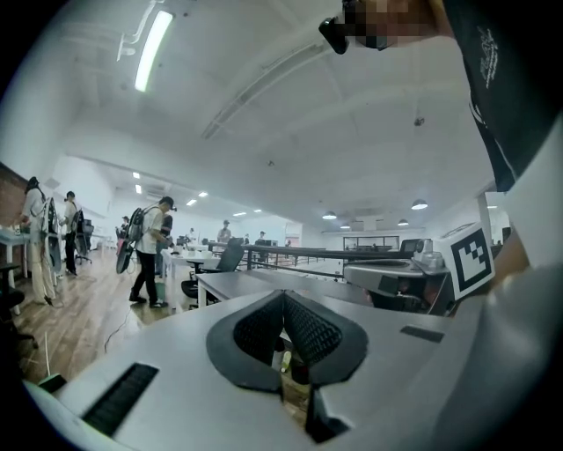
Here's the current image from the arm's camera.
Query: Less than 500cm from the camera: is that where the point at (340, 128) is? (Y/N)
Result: Y
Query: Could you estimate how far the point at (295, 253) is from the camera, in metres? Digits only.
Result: 1.44
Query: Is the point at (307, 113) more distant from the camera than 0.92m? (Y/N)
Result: Y
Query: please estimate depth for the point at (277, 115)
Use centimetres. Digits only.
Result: 224
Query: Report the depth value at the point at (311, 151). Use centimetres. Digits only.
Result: 310
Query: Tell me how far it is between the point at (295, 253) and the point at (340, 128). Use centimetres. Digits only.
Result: 275
